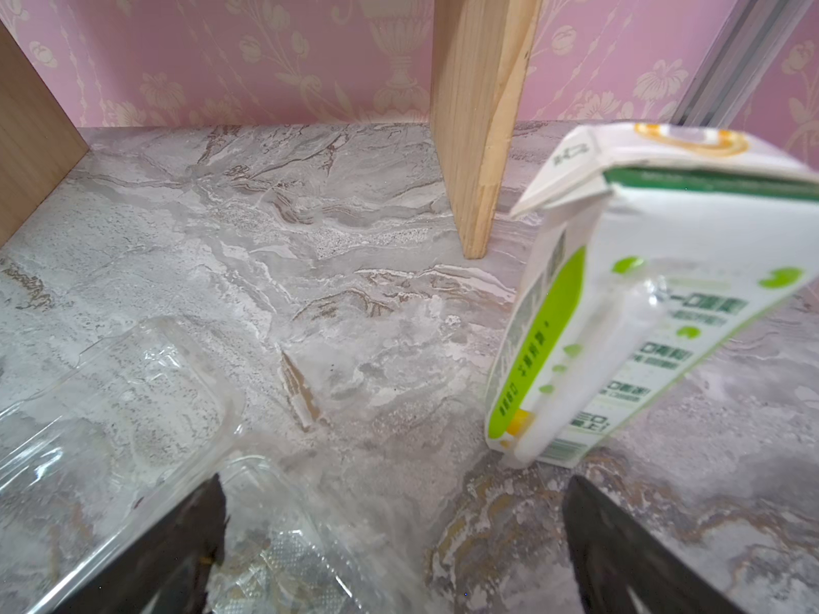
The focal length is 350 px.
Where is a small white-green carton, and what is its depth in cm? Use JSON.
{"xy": [693, 224], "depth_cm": 6.3}
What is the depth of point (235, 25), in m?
0.351
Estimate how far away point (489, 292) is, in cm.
23.5
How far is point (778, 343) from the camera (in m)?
0.203
